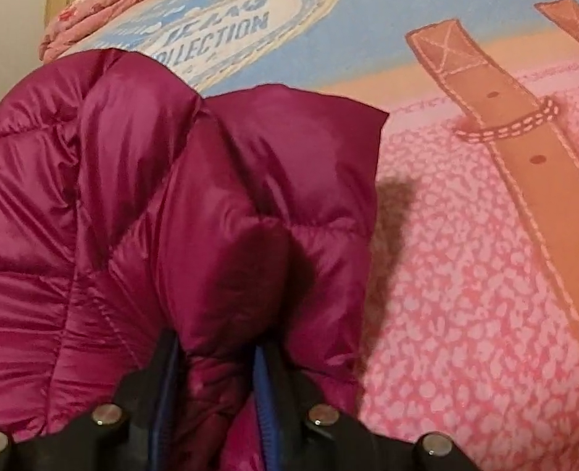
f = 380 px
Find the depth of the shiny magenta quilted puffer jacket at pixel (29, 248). 11.3 centimetres.
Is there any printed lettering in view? Yes, there is lettering printed on the fabric at the top.
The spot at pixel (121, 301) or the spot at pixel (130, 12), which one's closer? The spot at pixel (121, 301).
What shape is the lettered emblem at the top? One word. Oval
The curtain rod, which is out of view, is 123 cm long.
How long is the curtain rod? 123 cm
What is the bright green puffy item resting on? The puffy item is actually magenta, and it's resting on a printed fabric.
